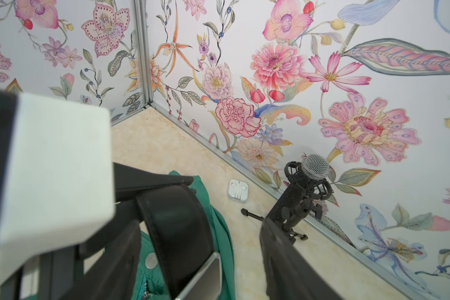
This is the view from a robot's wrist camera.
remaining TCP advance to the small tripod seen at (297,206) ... 19.8 centimetres.
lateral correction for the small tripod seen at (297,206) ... Right.
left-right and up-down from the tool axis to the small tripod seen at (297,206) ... 18.8 centimetres right, then 20.4 centimetres down.
